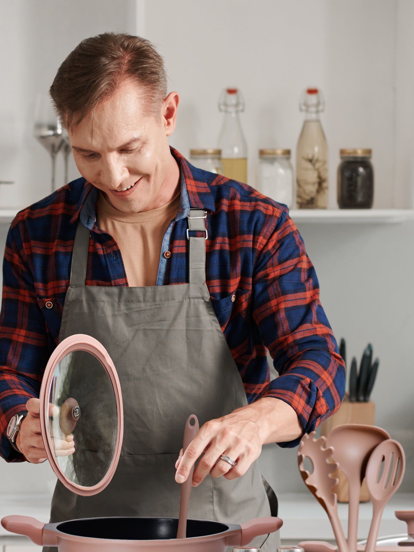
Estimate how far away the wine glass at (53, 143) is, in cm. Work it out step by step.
Endpoints: (38, 96), (66, 183)
Real span ≈ 19.9 cm
Apparent span = sqrt((66 - 38)^2 + (183 - 96)^2) = 91 px
Focal length ≈ 2320 px
Distance from the camera = focal length * real span / apparent span = 2320 * 19.9 / 91 = 507.3 cm
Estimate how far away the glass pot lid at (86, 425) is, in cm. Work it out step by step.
Endpoints: (81, 334), (81, 495)
Real span ≈ 24.6 cm
Apparent span = 495 - 334 = 161 px
Distance from the camera = focal length * real span / apparent span = 2320 * 24.6 / 161 = 354.5 cm
